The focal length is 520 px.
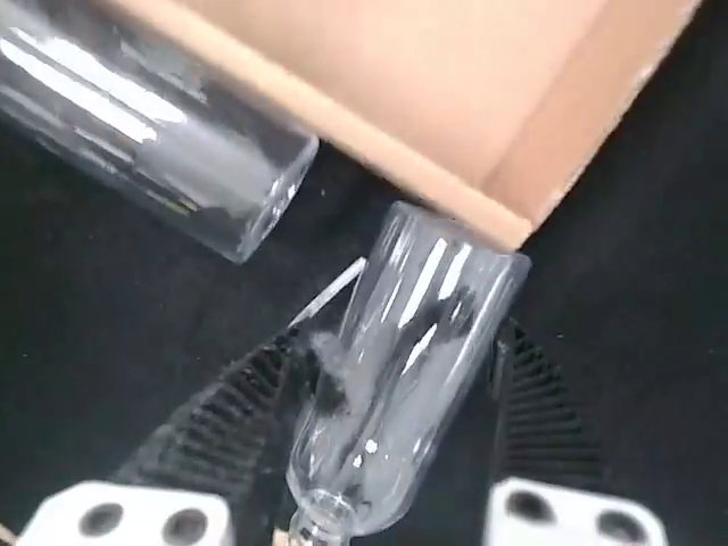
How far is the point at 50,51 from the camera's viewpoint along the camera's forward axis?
11.8 centimetres

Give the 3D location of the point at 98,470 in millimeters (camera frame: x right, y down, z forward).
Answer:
(-90, 71, 180)

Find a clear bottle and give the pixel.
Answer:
(427, 296)

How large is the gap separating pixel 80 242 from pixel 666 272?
192mm

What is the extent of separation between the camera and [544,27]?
6.05 inches

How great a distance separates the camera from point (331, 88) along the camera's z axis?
0.156m

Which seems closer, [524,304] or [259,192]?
[259,192]

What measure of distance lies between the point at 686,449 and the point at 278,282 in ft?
0.511

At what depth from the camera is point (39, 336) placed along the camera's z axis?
0.173 m

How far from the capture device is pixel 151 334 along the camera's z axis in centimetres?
17.3

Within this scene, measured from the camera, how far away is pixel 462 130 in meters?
0.158

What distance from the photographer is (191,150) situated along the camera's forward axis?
12.1 cm

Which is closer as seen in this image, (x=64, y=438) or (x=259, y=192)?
(x=259, y=192)

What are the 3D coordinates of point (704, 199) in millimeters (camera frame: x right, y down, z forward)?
(112, -22, 167)

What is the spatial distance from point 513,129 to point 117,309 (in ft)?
0.458

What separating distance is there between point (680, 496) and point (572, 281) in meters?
0.092

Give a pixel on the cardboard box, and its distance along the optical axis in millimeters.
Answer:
(454, 68), 155 millimeters

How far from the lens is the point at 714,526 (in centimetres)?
18.9
